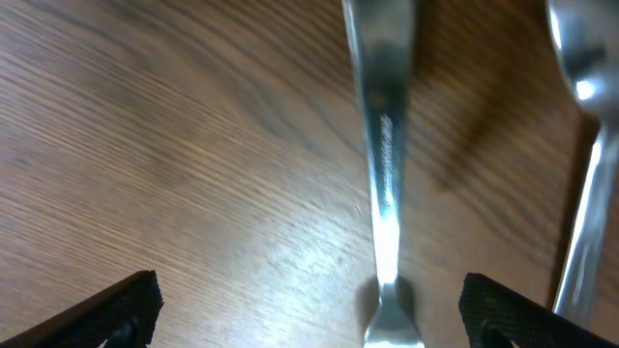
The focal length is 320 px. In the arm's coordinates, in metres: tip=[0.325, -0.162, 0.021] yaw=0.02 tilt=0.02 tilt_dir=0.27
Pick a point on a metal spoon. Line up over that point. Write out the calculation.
Metal spoon: at (583, 18)
Where the gripper would land: (305, 228)
Offset right in the image ≈ 0.081 m
Offset up in the image ≈ 0.074 m
Image right, in the arm's axes = (cos(yaw), sin(yaw)) = (cos(0.02), sin(0.02)) = (1.000, 0.020)
Image up, in the arm's axes = (-sin(yaw), cos(yaw)) = (-0.020, 1.000)
Move = offset right × image right + offset up × image up = 0.081 × (1.000, 0.020) + 0.074 × (-0.020, 1.000) = (0.080, 0.076) m
Goal = tip + move = (0.325, -0.162) + (0.080, 0.076) = (0.405, -0.086) m
Distance to move = √(0.080² + 0.076²) = 0.110 m
Already lined up (within 0.02 m)? 0.110 ≥ 0.02, so no
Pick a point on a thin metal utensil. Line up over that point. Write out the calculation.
Thin metal utensil: at (381, 22)
Where the gripper would land: (305, 228)
Offset right in the image ≈ 0.021 m
Offset up in the image ≈ 0.074 m
Image right, in the arm's axes = (cos(yaw), sin(yaw)) = (cos(0.02), sin(0.02)) = (1.000, 0.020)
Image up, in the arm's axes = (-sin(yaw), cos(yaw)) = (-0.020, 1.000)
Move = offset right × image right + offset up × image up = 0.021 × (1.000, 0.020) + 0.074 × (-0.020, 1.000) = (0.020, 0.074) m
Goal = tip + move = (0.325, -0.162) + (0.020, 0.074) = (0.345, -0.088) m
Distance to move = √(0.020² + 0.074²) = 0.077 m
Already lined up (within 0.02 m)? 0.077 ≥ 0.02, so no
